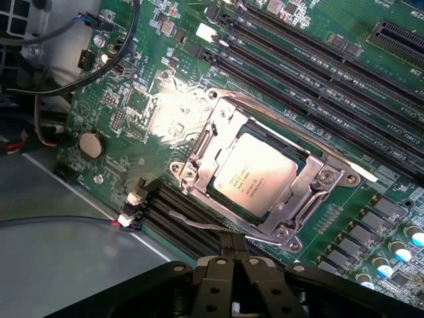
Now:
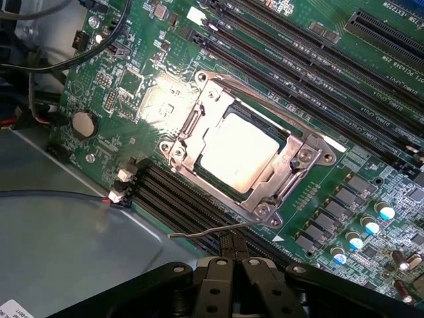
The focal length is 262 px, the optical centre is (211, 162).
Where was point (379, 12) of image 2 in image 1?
[406, 22]
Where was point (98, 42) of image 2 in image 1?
[104, 61]
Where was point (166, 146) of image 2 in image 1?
[177, 167]
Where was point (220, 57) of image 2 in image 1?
[232, 74]
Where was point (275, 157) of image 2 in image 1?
[294, 178]
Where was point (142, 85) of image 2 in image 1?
[150, 104]
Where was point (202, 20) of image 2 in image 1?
[212, 36]
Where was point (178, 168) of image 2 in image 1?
[190, 189]
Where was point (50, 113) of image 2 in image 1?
[56, 135]
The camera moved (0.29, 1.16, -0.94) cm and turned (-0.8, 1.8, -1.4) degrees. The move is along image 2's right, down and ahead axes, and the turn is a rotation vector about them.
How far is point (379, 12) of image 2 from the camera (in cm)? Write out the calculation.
Match in image 1: (406, 22)
Lens distortion: small
Without the rotation = (406, 22) rotated by (0.8, -1.8, 1.4) degrees = (398, 25)
Parallax in x = 398 - 379 = 19 px
Pixels from centre = 398 - 211 = 187 px
Depth = (focal length * move right - pixels from centre * move ahead) / parallax = (262 * 0.29 - 187 * (-0.94)) / 19 = (75.98 - (-175.78)) / 19 = 251.76 / 19 = 13.3 cm
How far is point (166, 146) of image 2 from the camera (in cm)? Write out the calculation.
Match in image 1: (177, 167)
Lens distortion: small
Without the rotation = (177, 167) rotated by (0.8, -1.8, 1.4) degrees = (169, 162)
Parallax in y = 162 - 146 = 16 px
Pixels from centre = 162 - 162 = 0 px
Depth = (focal length * move down - pixels from centre * move ahead) / parallax = (262 * 1.16 - 0 * (-0.94)) / 16 = (303.92 - 0) / 16 = 303.92 / 16 = 19.0 cm
